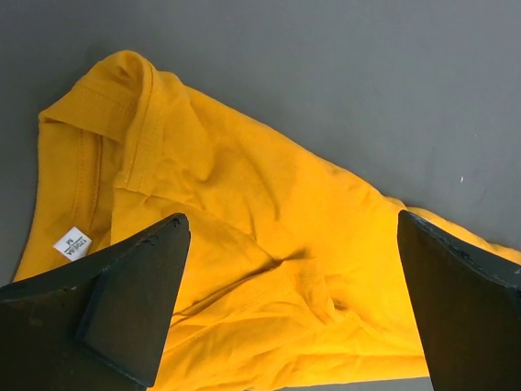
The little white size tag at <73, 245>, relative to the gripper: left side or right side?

Pretty sure it's left.

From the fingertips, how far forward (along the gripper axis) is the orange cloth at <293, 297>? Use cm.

1.2 centimeters more.

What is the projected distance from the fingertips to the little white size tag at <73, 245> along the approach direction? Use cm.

0.7 centimeters more.

